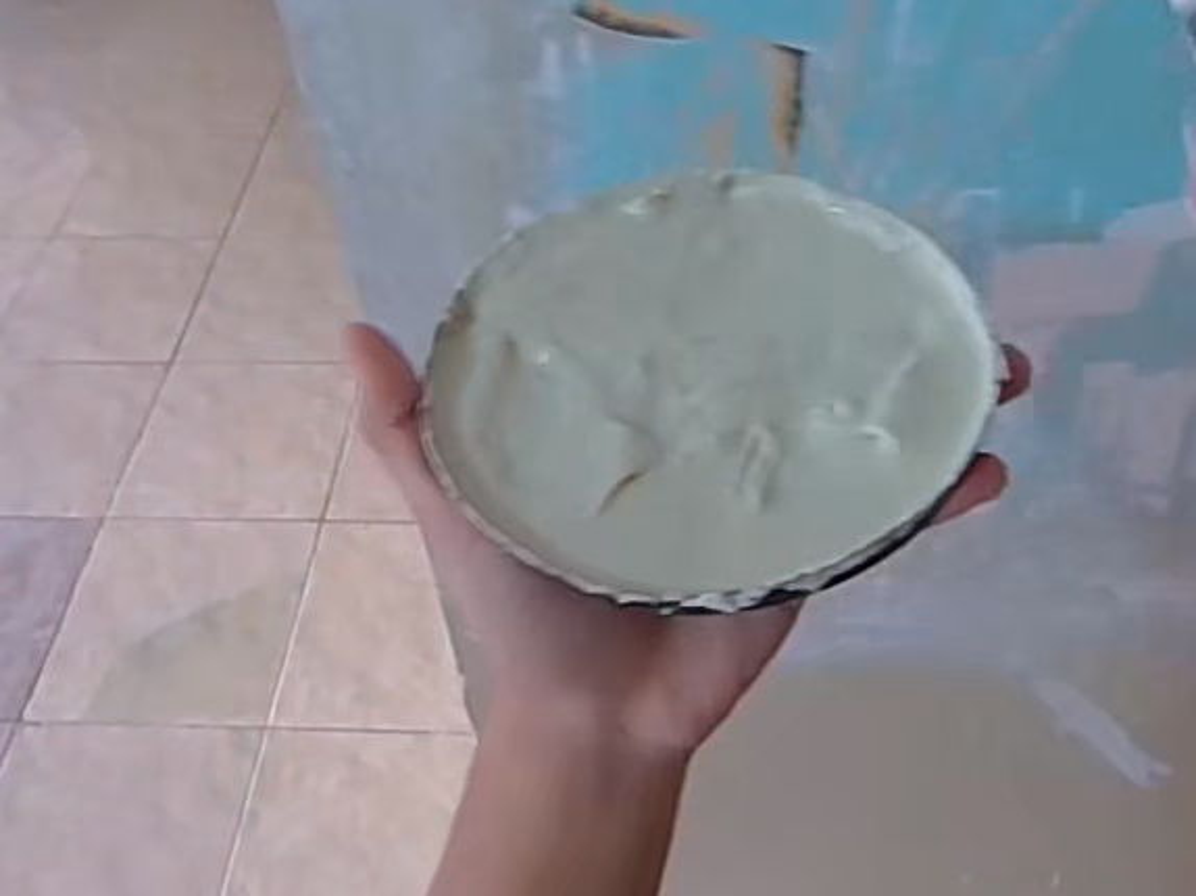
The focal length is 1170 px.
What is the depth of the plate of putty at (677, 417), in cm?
32.0
